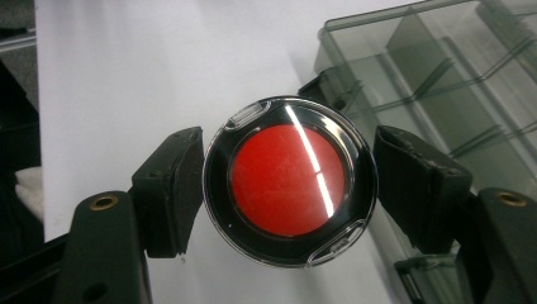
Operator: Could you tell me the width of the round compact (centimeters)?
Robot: 5.3 centimeters
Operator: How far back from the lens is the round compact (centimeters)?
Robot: 8.5 centimeters
